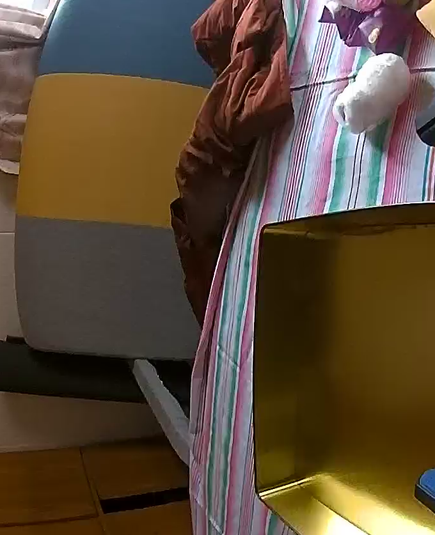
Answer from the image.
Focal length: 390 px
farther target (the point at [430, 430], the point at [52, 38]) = point at [52, 38]
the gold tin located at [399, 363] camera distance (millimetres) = 269
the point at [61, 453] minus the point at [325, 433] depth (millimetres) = 974
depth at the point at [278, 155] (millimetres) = 434
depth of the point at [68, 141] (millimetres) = 931
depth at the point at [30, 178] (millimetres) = 945
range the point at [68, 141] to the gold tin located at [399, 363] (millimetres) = 937
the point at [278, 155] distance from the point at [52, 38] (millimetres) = 852
